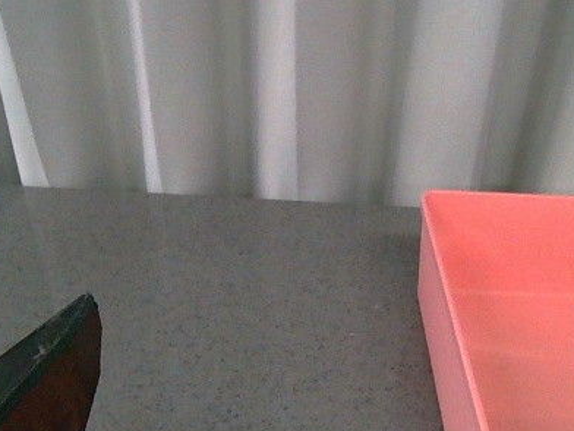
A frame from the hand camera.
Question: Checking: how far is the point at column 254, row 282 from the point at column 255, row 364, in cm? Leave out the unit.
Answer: 10.7

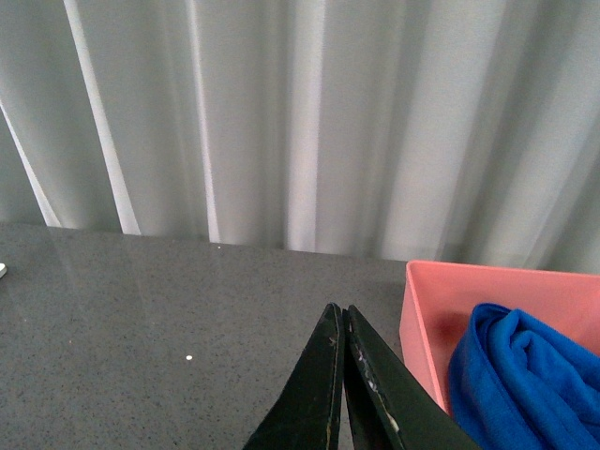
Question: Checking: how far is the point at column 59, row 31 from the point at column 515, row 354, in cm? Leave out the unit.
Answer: 69.7

